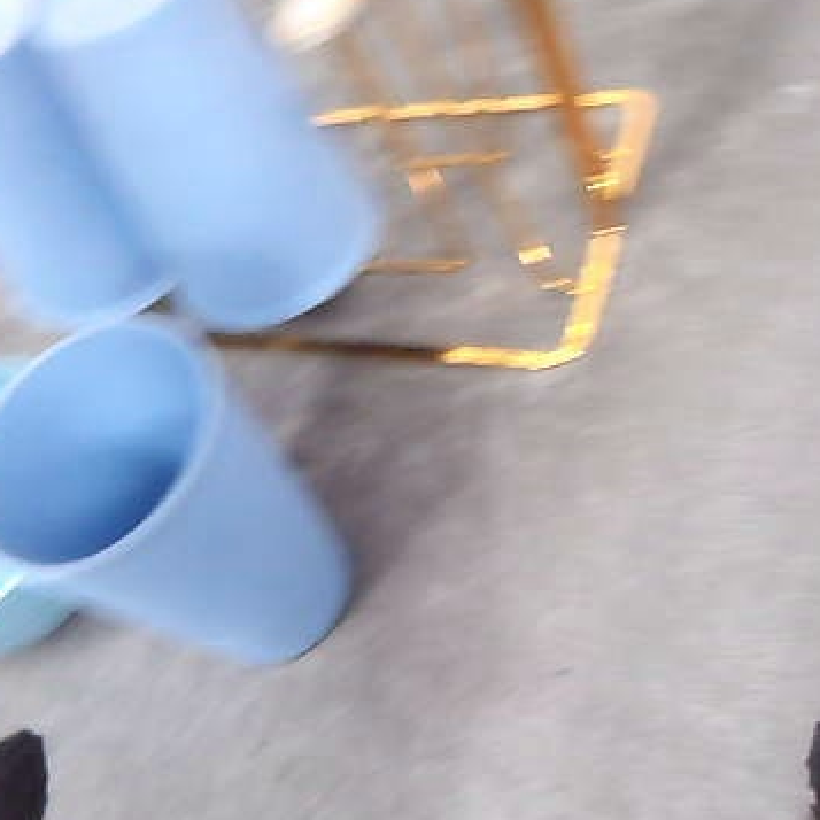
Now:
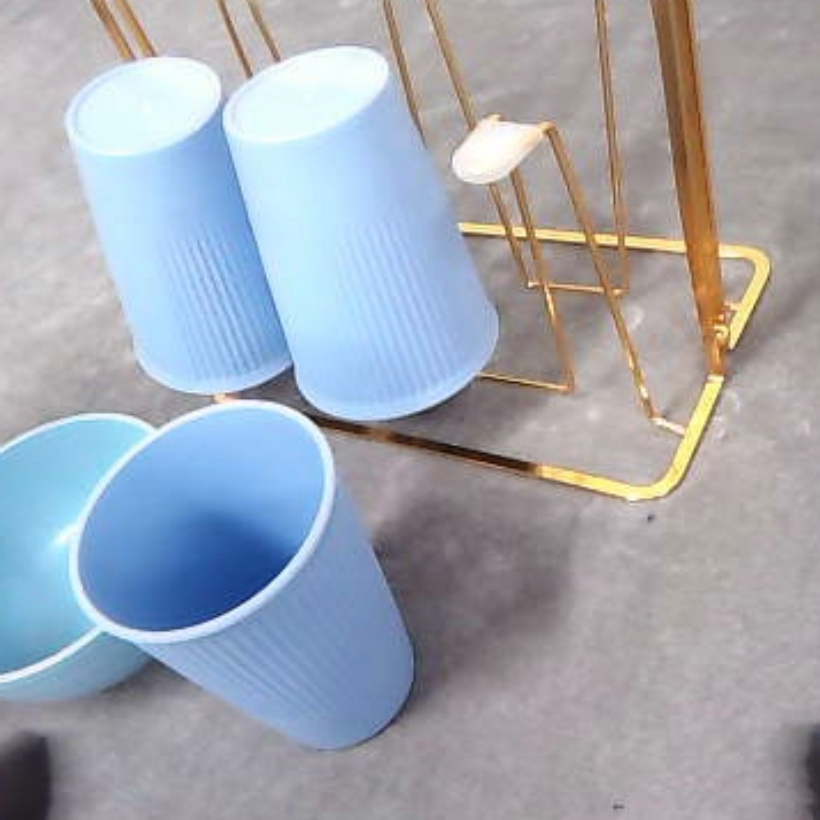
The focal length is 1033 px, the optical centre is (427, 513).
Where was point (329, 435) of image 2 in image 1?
[230, 351]
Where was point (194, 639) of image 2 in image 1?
[104, 565]
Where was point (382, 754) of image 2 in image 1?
[329, 659]
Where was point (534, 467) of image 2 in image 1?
[438, 352]
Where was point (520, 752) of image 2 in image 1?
[462, 635]
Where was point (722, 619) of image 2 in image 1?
[643, 471]
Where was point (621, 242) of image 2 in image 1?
[498, 106]
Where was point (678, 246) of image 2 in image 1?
[557, 101]
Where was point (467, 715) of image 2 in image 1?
[406, 608]
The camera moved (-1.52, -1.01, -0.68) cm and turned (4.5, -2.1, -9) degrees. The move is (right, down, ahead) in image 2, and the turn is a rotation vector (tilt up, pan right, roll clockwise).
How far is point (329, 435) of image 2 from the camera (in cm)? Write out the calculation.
Match in image 1: (230, 351)
Lens distortion: small
With the camera's turn undone = (230, 351) rotated by (-4.5, 2.1, 9) degrees = (292, 408)
Parallax in x = 292 - 329 = -37 px
Pixels from centre = 292 - 427 = -135 px
Depth = (focal length × move right - pixels from centre × move ahead) / parallax = (1033 × (-1.52) - (-135) × (-0.68)) / (-37) = (-1570.16 - 91.8) / (-37) = -1661.96 / (-37) = 44.9 cm
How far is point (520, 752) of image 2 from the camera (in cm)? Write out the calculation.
Match in image 1: (462, 635)
Lens distortion: small
With the camera's turn undone = (462, 635) rotated by (-4.5, 2.1, 9) degrees = (474, 725)
Parallax in x = 474 - 520 = -46 px
Pixels from centre = 474 - 427 = 47 px
Depth = (focal length × move right - pixels from centre × move ahead) / parallax = (1033 × (-1.52) - 47 × (-0.68)) / (-46) = (-1570.16 - (-31.96)) / (-46) = -1538.2 / (-46) = 33.4 cm
